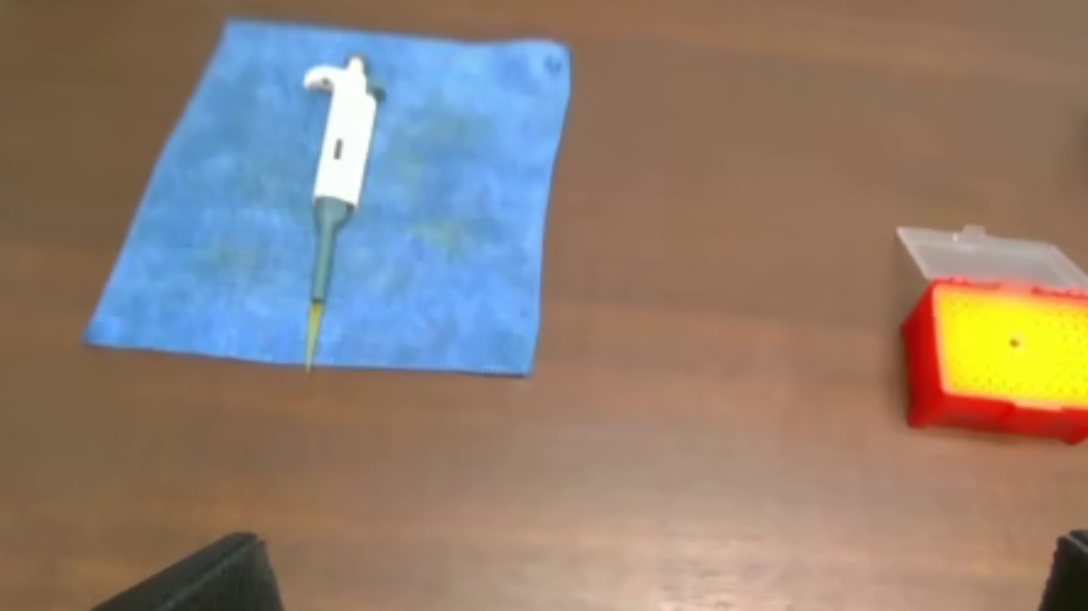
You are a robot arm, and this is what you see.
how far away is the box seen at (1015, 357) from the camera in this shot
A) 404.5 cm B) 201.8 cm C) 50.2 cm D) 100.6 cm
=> C
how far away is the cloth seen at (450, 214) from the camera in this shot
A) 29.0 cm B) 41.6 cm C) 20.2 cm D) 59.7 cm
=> D
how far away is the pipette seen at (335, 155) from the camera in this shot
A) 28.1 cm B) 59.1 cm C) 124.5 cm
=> B
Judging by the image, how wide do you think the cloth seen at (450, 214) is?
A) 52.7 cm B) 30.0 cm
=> B
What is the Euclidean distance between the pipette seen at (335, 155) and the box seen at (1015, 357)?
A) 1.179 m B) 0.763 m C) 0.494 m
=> C
